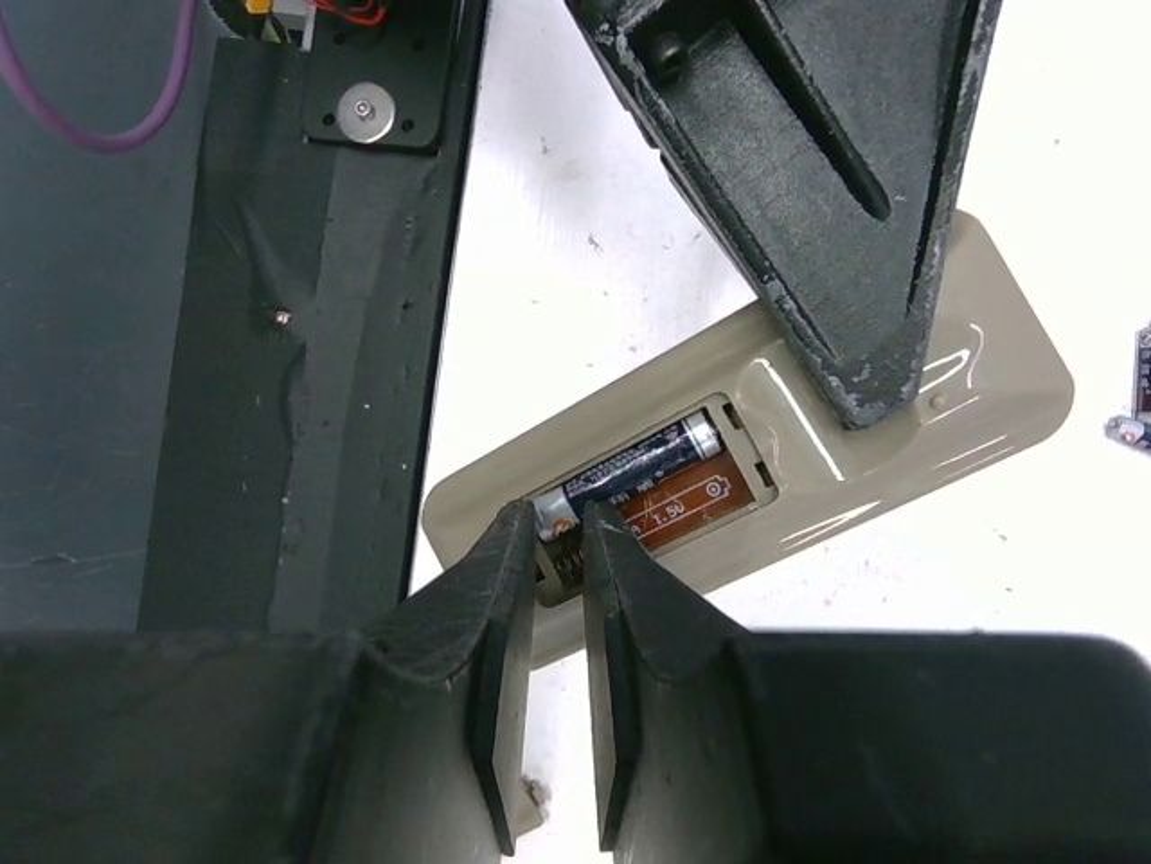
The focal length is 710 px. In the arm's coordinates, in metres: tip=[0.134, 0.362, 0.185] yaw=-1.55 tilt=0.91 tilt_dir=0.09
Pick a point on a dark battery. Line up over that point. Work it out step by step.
Dark battery: at (639, 483)
Where the gripper would land: (557, 518)
Error right in the image ≈ 0.017 m
Error up in the image ≈ 0.008 m
Image right, in the arm's axes = (cos(yaw), sin(yaw)) = (cos(-1.55), sin(-1.55)) = (0.021, -1.000)
Image up, in the arm's axes = (-sin(yaw), cos(yaw)) = (1.000, 0.021)
Move = error right · image right + error up · image up = 0.017 · (0.021, -1.000) + 0.008 · (1.000, 0.021) = (0.008, -0.017) m
New position = tip + move = (0.134, 0.362) + (0.008, -0.017) = (0.142, 0.345) m
Length of the move = √(0.008² + (-0.017)²) = 0.019 m
Lined up to begin with (within 0.02 m)? 0.019 < 0.02, so yes
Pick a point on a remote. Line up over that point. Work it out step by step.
Remote: at (981, 369)
Where the gripper would land: (557, 518)
Error right in the image ≈ 0.077 m
Error up in the image ≈ 0.028 m
Image right, in the arm's axes = (cos(yaw), sin(yaw)) = (cos(-1.55), sin(-1.55)) = (0.021, -1.000)
Image up, in the arm's axes = (-sin(yaw), cos(yaw)) = (1.000, 0.021)
Move = error right · image right + error up · image up = 0.077 · (0.021, -1.000) + 0.028 · (1.000, 0.021) = (0.030, -0.076) m
New position = tip + move = (0.134, 0.362) + (0.030, -0.076) = (0.164, 0.286) m
Length of the move = √(0.030² + (-0.076)²) = 0.082 m
Lined up to begin with (within 0.02 m)? 0.082 ≥ 0.02, so no
